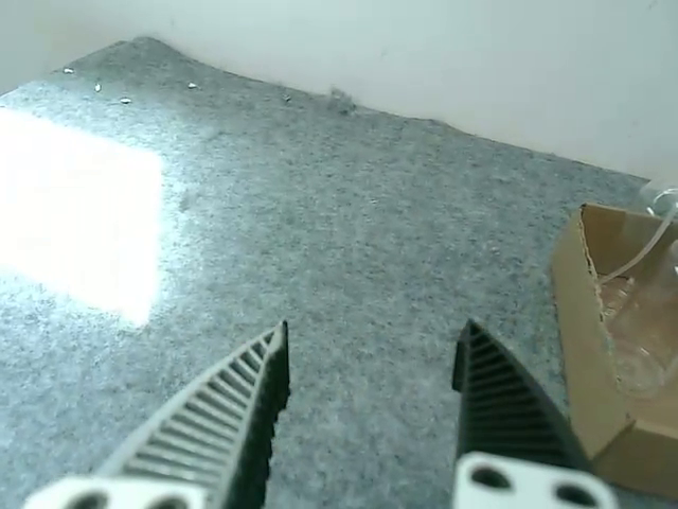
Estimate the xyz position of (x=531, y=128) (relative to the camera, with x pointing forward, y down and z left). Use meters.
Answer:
(0.438, -0.118, -0.175)

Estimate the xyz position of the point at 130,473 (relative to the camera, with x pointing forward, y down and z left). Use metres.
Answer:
(0.079, 0.035, 0.034)

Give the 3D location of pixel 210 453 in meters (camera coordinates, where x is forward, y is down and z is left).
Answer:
(0.084, 0.034, 0.022)

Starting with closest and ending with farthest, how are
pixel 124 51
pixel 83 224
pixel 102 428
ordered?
pixel 102 428, pixel 83 224, pixel 124 51

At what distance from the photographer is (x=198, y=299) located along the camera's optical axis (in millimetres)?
261

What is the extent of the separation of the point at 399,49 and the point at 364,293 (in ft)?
0.865

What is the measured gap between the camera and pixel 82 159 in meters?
0.338

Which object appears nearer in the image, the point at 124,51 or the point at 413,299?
the point at 413,299

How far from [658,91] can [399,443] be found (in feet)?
1.162

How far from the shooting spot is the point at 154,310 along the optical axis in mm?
255

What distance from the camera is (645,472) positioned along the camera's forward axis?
203 mm

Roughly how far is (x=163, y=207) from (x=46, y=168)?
9.5 centimetres

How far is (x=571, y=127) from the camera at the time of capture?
1.398 ft

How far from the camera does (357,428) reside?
219mm

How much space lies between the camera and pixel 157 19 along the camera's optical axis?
0.489m

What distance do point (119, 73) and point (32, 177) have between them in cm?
15.0

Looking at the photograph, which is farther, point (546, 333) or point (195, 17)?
point (195, 17)

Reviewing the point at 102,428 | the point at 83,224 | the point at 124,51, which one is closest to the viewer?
the point at 102,428

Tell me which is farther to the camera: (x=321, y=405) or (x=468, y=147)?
(x=468, y=147)

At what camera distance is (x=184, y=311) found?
0.256 meters

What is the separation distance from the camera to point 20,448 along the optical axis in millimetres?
205

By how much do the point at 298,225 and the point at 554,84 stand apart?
26.6cm

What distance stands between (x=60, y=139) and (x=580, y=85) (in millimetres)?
413
